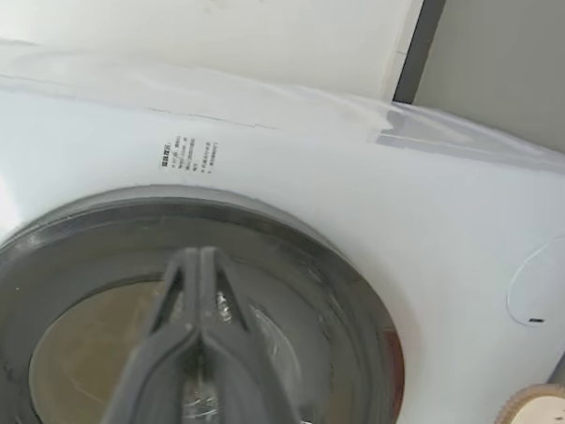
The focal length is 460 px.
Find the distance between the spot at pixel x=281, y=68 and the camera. 97.7 cm
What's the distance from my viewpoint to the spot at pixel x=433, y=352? 54.6 cm
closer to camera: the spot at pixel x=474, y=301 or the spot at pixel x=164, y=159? The spot at pixel x=164, y=159
